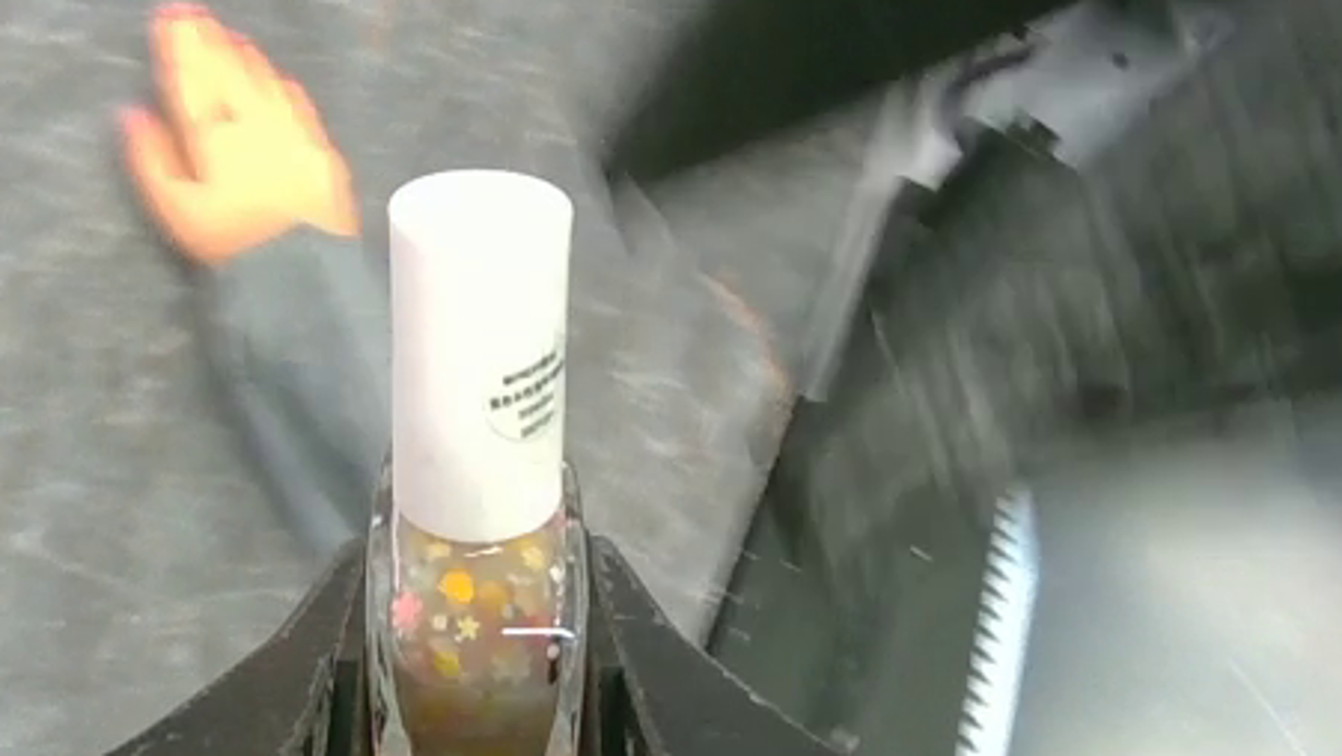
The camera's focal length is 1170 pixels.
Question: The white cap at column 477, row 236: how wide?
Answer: 15 millimeters

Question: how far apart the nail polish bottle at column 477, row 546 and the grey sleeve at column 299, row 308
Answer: 358 millimeters

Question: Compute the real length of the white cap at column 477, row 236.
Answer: 33 millimeters

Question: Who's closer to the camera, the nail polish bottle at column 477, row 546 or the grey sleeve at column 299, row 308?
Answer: the nail polish bottle

